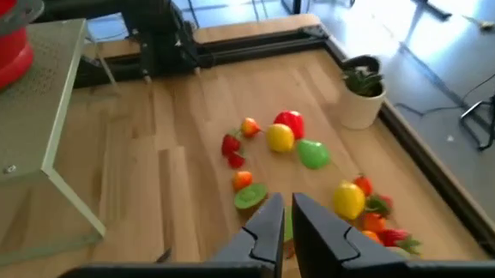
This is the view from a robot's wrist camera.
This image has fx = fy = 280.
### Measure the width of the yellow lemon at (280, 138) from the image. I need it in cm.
Best guess: 4.4cm.

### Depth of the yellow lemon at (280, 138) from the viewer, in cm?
Close to 45.0cm.

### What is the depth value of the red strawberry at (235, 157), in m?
Approximately 0.446m.

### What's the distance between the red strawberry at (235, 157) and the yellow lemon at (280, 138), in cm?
Roughly 7.9cm in a straight line.

